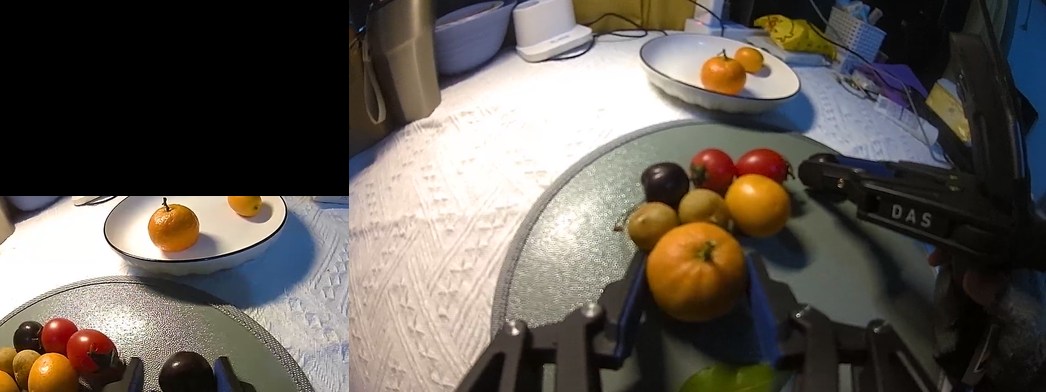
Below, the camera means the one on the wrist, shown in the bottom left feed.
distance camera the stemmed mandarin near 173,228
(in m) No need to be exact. Around 0.18 metres
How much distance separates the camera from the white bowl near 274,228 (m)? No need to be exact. Around 0.18 metres
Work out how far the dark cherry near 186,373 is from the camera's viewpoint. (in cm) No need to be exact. Around 11 centimetres
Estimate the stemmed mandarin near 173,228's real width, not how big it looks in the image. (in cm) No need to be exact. Around 4 centimetres
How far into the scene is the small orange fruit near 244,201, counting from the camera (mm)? Around 209 millimetres
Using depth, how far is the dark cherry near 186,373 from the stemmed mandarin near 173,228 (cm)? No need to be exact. Around 12 centimetres
